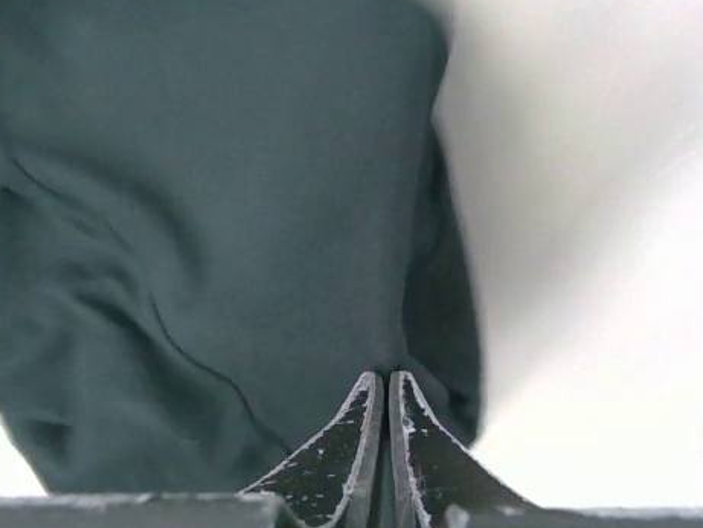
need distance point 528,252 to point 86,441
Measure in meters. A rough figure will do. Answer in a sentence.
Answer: The segment joining point 528,252 and point 86,441 has a length of 0.21 m.
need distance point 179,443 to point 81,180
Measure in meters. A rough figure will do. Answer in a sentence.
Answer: The segment joining point 179,443 and point 81,180 has a length of 0.12 m.
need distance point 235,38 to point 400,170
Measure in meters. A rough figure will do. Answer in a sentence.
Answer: The segment joining point 235,38 and point 400,170 has a length of 0.08 m.
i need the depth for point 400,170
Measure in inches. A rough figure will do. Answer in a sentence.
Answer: In this image, the depth of point 400,170 is roughly 9 in.
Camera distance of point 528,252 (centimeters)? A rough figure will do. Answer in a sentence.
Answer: Looking through the camera, point 528,252 is about 24 cm away.
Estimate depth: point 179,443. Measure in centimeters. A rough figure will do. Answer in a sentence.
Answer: The distance between the lens and point 179,443 is 26 cm.
